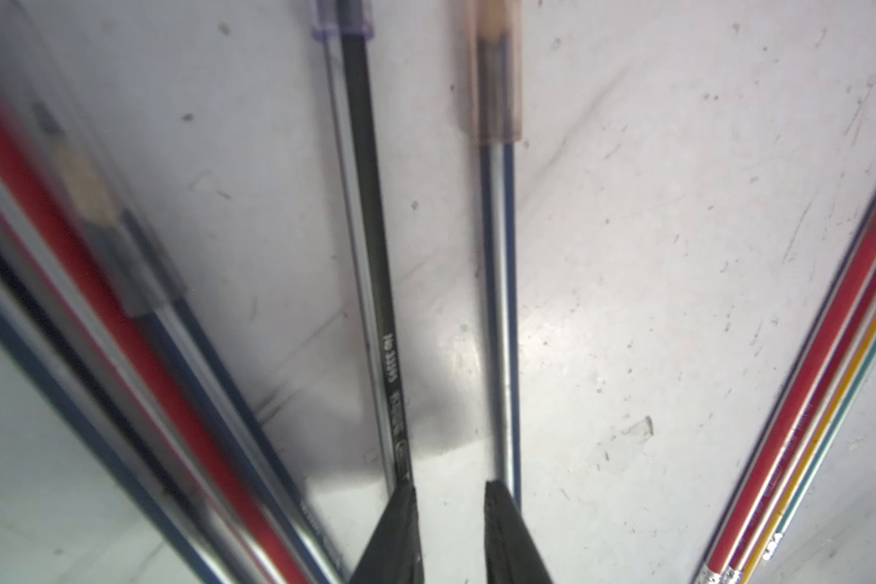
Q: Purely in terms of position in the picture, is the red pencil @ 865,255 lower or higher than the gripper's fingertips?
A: Higher
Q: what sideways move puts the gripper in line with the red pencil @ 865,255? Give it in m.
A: 0.140 meters right
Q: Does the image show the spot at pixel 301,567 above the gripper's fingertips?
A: No
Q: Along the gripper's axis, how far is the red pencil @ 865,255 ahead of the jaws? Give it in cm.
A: About 5.6 centimeters
